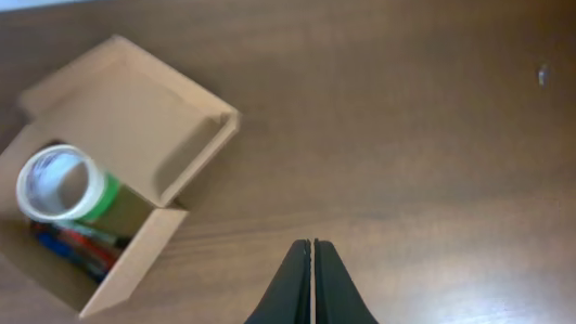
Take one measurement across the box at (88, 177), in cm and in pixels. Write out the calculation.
Actual span: about 28.2 cm
Edge pixels: (26, 274), (162, 63)
Span in the image = sqrt((162 - 26)^2 + (274 - 63)^2) = 251 px
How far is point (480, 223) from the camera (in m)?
0.483
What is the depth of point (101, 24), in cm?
55.5
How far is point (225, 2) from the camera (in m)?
0.566
